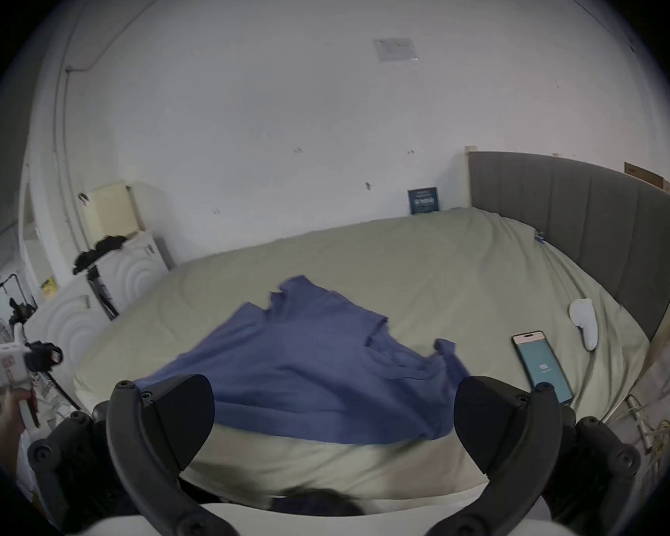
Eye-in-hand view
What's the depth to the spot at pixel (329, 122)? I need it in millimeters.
1006 mm
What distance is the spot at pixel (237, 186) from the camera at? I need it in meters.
1.199 m
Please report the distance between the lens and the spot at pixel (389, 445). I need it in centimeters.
22.4 cm
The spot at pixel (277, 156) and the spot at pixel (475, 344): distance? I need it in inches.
49.1 in
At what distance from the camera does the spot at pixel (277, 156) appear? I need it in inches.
43.7 in
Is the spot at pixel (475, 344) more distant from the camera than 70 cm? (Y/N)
N
